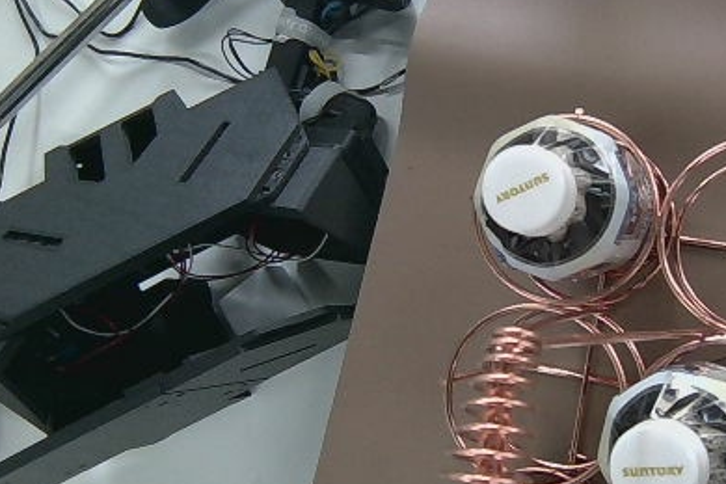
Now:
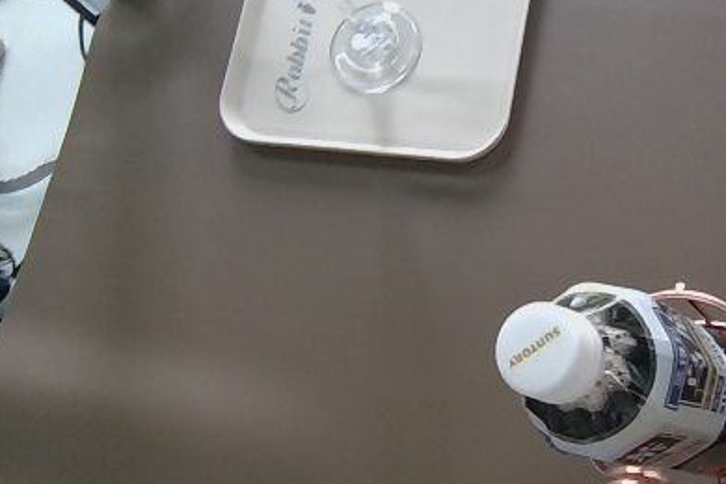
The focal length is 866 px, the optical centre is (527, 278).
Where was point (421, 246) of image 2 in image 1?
out of view
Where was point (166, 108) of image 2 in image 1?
out of view
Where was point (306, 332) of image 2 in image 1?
out of view
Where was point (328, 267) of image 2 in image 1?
out of view
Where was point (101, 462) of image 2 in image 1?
hidden
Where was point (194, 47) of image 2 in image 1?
out of view
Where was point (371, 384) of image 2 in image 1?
out of view
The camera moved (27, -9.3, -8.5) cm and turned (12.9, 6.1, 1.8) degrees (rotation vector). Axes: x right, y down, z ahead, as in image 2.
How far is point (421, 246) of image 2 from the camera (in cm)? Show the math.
In image 1: out of view, so can't triangulate
Depth ≈ 59.2 cm
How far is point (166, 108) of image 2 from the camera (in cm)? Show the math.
In image 1: out of view, so can't triangulate
Depth ≈ 65.8 cm
